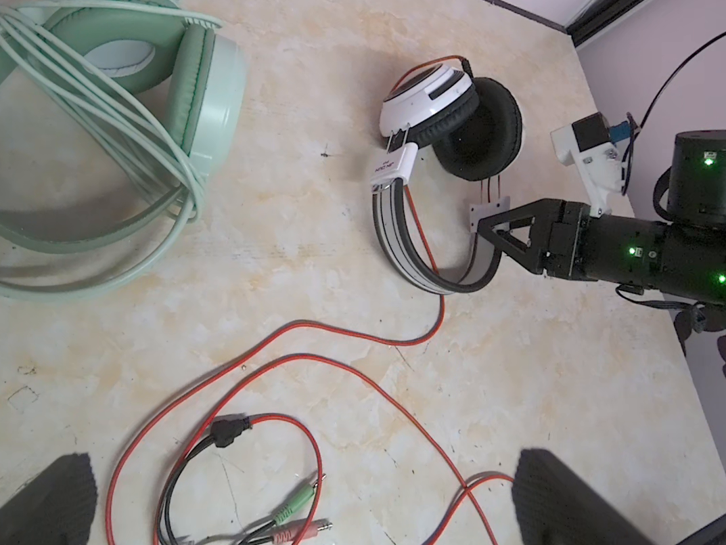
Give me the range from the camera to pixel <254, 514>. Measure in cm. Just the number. 32.7
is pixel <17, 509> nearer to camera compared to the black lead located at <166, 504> yes
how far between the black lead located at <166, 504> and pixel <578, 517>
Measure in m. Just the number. 0.277
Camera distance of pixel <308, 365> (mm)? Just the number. 378
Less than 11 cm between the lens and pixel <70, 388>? no
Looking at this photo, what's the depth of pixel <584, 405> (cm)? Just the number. 57.3
